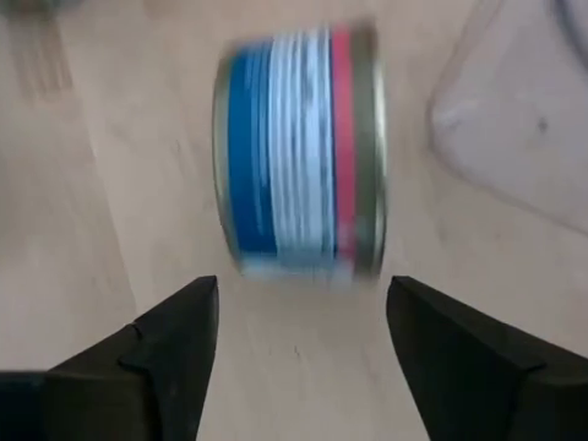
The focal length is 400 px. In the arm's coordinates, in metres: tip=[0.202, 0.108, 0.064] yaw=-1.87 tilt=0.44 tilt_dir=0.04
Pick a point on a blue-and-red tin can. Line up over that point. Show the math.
Blue-and-red tin can: at (297, 154)
Where the gripper would land: (310, 272)
Offset right in the picture ≈ 0.000 m
Offset up in the picture ≈ 0.035 m
Picture right, in the arm's axes = (cos(yaw), sin(yaw)) = (cos(-1.87), sin(-1.87)) = (-0.295, -0.956)
Picture up, in the arm's axes = (-sin(yaw), cos(yaw)) = (0.956, -0.295)
Move = offset right × picture right + offset up × picture up = 0.000 × (-0.295, -0.956) + 0.035 × (0.956, -0.295) = (0.033, -0.010) m
Target = tip + move = (0.202, 0.108) + (0.033, -0.010) = (0.235, 0.098) m
Distance to move = √(0.033² + (-0.010)²) = 0.034 m
Already lined up (within 0.02 m)? 0.034 ≥ 0.02, so no
